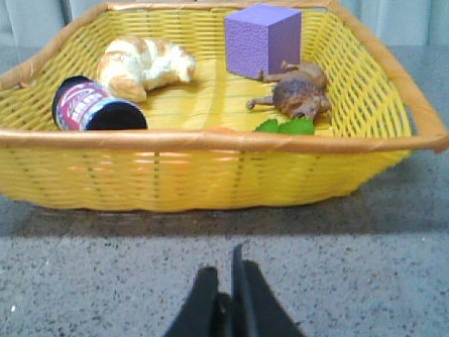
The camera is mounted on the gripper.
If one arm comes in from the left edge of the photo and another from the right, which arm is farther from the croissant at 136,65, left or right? Right.
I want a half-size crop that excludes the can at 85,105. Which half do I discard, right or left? Left.
